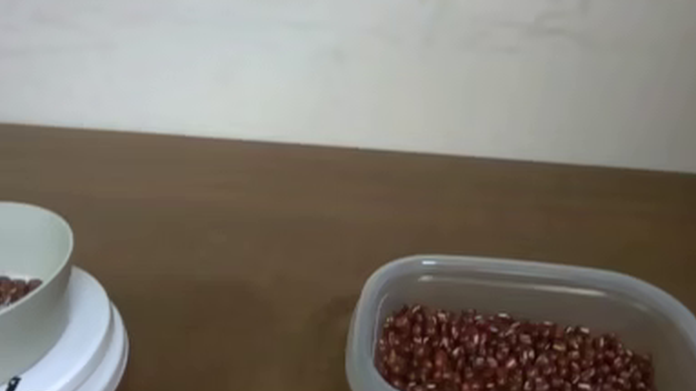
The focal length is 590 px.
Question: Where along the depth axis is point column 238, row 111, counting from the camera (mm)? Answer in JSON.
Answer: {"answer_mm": 628}

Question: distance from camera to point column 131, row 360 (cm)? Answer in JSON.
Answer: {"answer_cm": 34.5}

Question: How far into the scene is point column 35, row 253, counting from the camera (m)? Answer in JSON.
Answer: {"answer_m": 0.329}

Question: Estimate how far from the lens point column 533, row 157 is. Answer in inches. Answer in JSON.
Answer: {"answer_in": 24.1}

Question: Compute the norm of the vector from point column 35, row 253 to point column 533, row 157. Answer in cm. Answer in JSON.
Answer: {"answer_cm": 46.8}

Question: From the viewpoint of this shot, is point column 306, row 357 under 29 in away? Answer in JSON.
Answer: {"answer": true}

